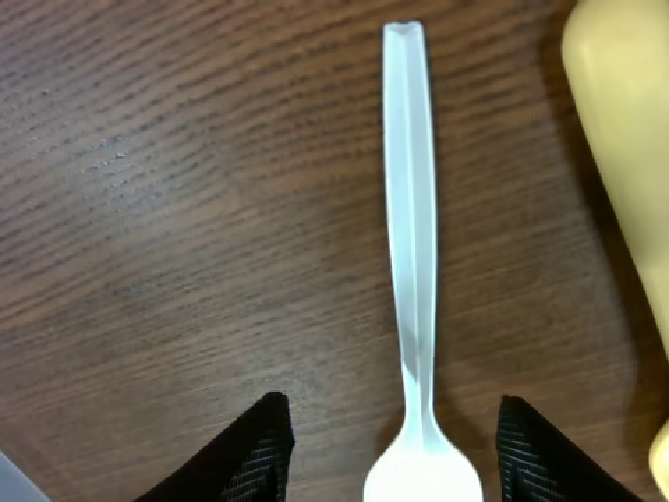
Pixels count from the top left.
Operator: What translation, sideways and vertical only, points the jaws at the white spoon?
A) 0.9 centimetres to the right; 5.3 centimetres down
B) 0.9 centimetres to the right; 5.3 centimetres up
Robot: A
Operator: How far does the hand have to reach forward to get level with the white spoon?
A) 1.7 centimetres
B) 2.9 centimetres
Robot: B
